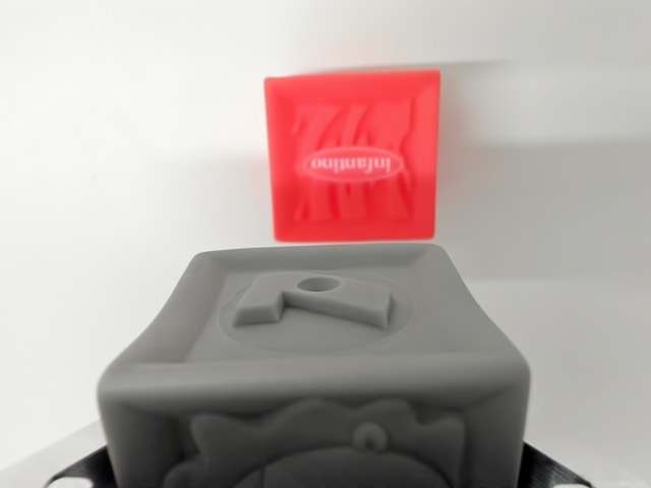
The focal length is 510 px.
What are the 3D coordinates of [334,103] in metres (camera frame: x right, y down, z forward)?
(0.000, -0.044, 0.159)

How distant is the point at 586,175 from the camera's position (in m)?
0.215

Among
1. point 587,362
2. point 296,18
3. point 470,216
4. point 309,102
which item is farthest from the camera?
point 587,362

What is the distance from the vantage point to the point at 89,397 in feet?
0.815

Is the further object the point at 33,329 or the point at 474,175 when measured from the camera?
the point at 33,329

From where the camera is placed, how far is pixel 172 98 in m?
0.208

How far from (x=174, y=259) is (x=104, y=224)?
0.033 meters

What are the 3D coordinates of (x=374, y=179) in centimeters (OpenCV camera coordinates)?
(1.3, -2.1, 16.6)

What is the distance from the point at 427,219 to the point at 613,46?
108 mm

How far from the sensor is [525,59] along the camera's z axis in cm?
20.3

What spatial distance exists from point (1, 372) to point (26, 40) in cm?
15.1

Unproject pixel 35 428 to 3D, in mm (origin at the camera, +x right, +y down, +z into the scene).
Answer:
(-146, 90, 254)

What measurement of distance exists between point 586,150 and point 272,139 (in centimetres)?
13.3

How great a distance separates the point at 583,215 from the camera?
0.723ft

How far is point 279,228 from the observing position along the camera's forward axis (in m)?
0.172

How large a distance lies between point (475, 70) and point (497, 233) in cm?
6.8

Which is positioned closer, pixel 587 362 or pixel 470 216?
pixel 470 216

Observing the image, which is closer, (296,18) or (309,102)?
(309,102)

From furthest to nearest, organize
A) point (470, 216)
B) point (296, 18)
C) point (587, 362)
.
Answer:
point (587, 362), point (470, 216), point (296, 18)

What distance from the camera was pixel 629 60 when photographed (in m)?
0.202

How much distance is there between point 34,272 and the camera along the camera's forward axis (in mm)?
230

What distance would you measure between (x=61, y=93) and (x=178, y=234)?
7.2 centimetres

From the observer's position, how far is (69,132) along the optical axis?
8.34 inches
